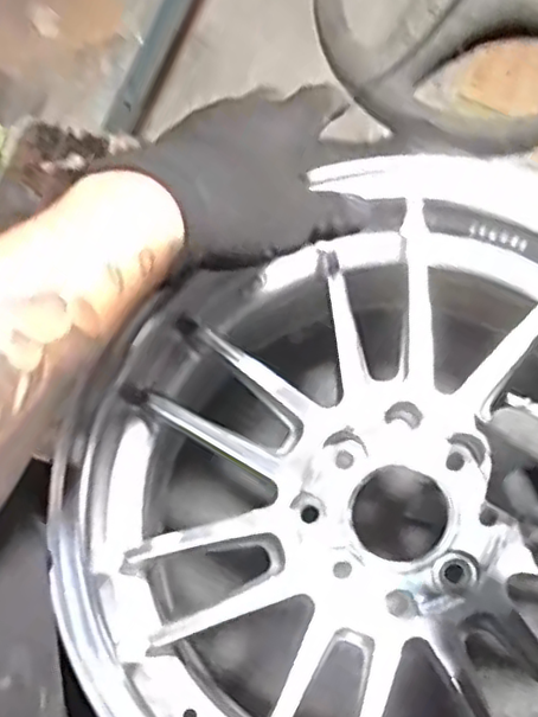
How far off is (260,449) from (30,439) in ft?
0.583

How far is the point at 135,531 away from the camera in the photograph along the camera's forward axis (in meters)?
0.464

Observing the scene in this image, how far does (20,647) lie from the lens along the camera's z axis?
329 millimetres

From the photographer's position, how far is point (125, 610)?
43.4 centimetres

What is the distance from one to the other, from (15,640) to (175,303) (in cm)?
22.1

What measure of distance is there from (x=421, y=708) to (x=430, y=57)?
2.483 ft

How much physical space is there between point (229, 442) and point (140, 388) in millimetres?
70

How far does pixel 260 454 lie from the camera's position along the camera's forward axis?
44.2 cm

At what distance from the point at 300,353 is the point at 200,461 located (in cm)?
12.5

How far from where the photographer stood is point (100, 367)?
1.451ft

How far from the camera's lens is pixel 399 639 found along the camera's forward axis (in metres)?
0.394

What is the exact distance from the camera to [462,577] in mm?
437

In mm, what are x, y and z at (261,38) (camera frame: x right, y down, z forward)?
(-7, -389, 1023)

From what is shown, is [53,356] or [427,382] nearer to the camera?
[53,356]

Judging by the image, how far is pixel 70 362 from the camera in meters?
0.301

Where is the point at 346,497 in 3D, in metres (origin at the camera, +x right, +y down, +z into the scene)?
(0.048, 0.087, 0.447)

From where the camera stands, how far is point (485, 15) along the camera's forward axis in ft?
3.120

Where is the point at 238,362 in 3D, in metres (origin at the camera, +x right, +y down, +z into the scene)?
(-0.018, 0.005, 0.455)

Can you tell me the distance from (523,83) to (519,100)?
0.096 feet
